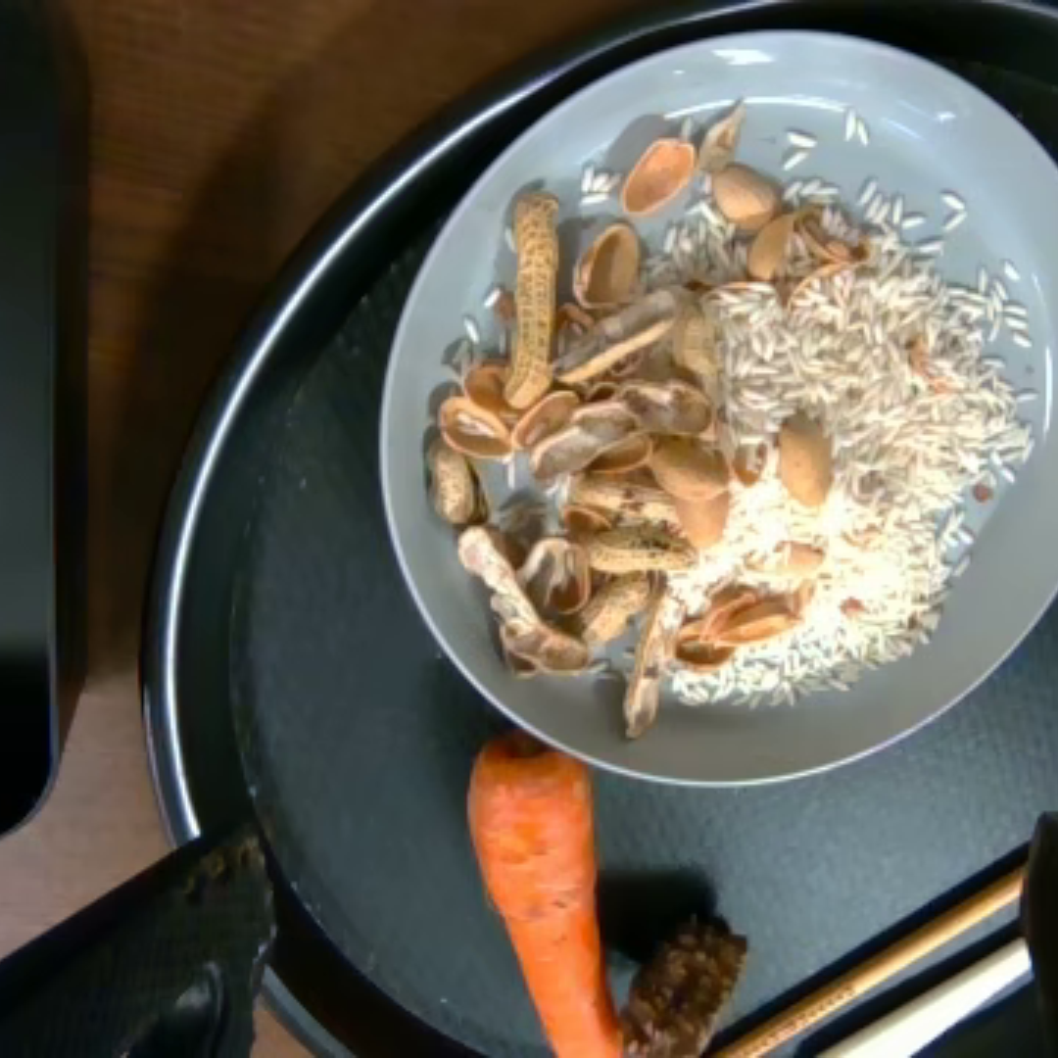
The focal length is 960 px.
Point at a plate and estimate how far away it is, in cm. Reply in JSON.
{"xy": [950, 151], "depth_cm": 22.4}
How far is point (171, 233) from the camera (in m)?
0.212
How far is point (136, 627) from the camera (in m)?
0.240
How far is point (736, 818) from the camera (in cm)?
28.8
